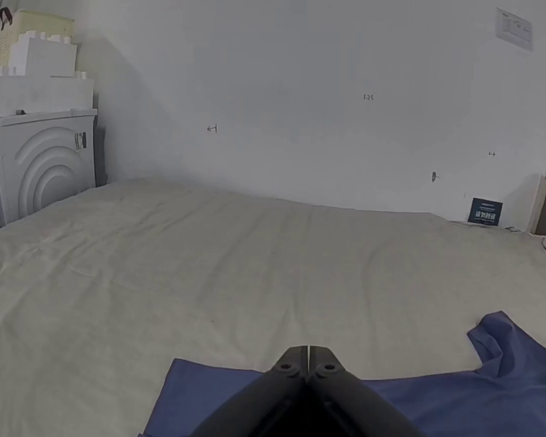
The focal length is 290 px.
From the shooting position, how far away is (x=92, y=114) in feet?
3.737

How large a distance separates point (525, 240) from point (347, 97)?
955 millimetres

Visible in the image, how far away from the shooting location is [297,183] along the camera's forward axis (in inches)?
47.36

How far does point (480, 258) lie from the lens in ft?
2.271

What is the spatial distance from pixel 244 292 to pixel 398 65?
41.36 inches

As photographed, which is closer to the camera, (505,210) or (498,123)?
(498,123)

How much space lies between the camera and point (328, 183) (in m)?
1.179

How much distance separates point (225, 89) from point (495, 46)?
121.8cm

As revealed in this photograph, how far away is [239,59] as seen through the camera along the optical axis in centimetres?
109.1

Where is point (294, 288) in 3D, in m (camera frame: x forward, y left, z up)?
(0.531, -0.039, -0.133)

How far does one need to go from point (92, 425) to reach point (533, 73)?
1769mm

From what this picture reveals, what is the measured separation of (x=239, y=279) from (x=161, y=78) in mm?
1091

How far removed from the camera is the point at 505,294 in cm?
51.1

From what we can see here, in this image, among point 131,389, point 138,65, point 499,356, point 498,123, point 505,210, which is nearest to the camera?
point 131,389

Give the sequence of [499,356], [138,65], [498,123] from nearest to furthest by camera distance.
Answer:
[499,356] → [498,123] → [138,65]

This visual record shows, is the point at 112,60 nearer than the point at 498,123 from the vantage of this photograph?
No

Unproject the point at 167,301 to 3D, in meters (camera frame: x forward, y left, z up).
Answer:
(0.462, 0.185, -0.141)

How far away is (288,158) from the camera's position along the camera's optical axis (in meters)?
1.180

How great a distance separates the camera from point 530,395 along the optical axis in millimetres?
240

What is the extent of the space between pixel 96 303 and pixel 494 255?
3.467 ft

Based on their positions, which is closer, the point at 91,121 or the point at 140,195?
the point at 140,195

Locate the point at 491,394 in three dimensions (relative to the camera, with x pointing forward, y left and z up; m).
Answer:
(0.265, -0.296, -0.247)

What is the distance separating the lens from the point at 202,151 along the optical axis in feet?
4.065
